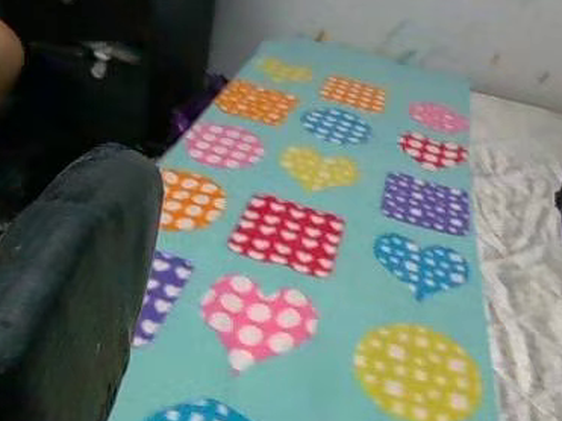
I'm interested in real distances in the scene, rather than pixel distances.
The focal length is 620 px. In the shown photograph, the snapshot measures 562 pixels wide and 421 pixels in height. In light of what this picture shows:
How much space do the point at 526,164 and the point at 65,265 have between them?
109.1cm

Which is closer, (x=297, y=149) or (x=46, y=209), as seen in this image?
(x=46, y=209)

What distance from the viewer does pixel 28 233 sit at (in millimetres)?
69

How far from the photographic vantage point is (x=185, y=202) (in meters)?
0.78

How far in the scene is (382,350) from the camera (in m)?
0.63

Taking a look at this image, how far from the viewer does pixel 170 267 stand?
0.68 m

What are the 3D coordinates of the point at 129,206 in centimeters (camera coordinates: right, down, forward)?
(-2.0, -0.1, 8.4)

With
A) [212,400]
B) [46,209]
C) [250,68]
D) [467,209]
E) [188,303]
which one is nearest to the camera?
[46,209]

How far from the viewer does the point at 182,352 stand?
0.58m

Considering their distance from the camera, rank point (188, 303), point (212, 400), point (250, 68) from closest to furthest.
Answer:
point (212, 400), point (188, 303), point (250, 68)

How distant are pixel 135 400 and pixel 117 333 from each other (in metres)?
0.48

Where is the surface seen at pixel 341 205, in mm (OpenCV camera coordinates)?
(83, -8, 839)

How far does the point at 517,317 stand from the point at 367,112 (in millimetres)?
504

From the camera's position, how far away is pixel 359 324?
25.83 inches

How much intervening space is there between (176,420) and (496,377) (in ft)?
1.03

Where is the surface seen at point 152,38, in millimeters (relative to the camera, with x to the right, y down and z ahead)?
(-227, -305, 1089)

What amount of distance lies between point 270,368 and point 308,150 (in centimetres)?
43.2

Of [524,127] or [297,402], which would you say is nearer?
[297,402]

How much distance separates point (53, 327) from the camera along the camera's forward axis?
64 millimetres

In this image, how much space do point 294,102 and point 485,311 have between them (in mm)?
520

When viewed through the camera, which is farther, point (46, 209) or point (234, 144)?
point (234, 144)

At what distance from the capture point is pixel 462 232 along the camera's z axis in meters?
0.84

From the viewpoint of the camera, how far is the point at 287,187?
850mm
